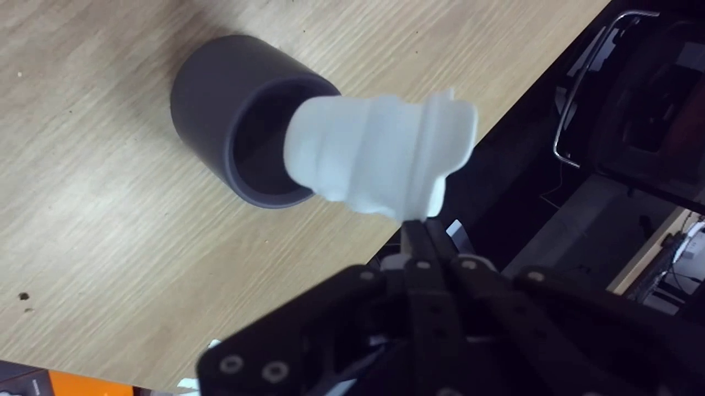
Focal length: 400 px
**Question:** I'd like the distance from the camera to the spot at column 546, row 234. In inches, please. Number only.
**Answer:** 104.1

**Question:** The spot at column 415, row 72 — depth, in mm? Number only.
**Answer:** 388

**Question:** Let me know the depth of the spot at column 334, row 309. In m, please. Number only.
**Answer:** 0.104

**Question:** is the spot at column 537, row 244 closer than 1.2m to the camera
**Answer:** No

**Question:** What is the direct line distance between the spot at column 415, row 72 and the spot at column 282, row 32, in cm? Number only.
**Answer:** 14.9

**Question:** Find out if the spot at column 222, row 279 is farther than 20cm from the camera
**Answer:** Yes

